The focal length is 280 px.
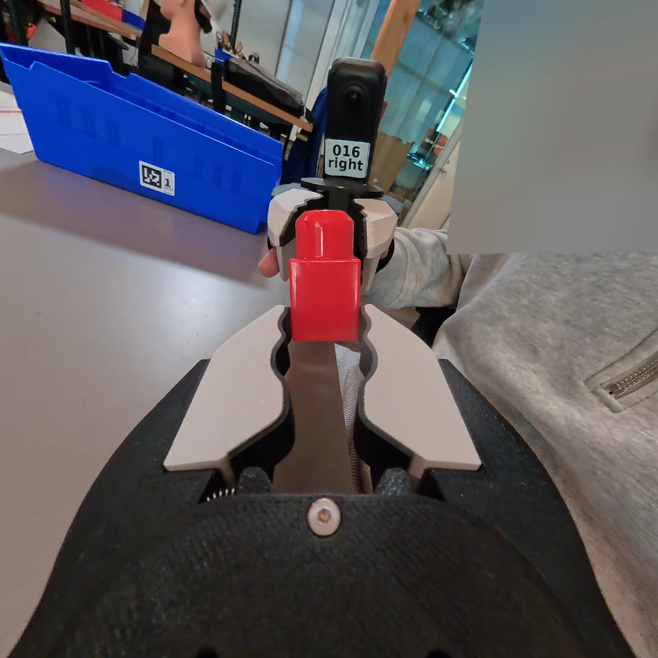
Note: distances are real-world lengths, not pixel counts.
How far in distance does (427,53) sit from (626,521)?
6370 millimetres

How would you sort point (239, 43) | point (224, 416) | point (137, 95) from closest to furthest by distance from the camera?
point (224, 416), point (137, 95), point (239, 43)

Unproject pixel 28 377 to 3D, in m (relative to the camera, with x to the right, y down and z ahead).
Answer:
(-0.177, 0.028, 0.162)

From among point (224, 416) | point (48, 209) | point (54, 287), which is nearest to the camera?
point (224, 416)

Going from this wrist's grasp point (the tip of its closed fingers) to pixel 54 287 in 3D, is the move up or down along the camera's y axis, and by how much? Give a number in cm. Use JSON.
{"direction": "up", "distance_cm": 2.3}

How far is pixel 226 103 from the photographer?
1.370 metres

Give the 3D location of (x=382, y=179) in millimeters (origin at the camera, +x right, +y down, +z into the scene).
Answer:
(795, -2209, 4067)

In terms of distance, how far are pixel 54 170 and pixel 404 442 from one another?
1.610 feet

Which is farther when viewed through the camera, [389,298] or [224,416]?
[389,298]

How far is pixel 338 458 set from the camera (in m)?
0.201

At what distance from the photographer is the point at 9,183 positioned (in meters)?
0.285

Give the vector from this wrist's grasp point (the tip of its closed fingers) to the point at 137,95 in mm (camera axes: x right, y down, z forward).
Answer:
(-306, -366, 299)

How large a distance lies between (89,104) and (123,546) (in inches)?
17.16

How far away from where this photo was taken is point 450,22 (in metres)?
4.091

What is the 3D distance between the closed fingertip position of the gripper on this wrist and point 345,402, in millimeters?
149

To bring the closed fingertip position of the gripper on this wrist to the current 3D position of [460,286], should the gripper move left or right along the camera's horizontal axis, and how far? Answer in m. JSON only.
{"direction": "right", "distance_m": 0.173}

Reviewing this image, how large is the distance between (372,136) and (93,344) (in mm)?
268

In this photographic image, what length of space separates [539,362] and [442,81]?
20.257 ft

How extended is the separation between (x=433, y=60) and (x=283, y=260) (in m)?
6.270

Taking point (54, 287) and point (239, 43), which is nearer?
point (54, 287)

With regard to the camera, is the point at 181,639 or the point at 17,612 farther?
the point at 17,612

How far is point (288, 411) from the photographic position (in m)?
0.075

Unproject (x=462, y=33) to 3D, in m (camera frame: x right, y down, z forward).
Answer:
(1.974, -4.377, 4.083)

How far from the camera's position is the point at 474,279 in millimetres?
307

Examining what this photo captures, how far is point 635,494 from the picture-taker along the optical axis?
0.466 feet

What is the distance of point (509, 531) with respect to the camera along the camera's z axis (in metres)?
0.051

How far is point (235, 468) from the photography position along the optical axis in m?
0.064
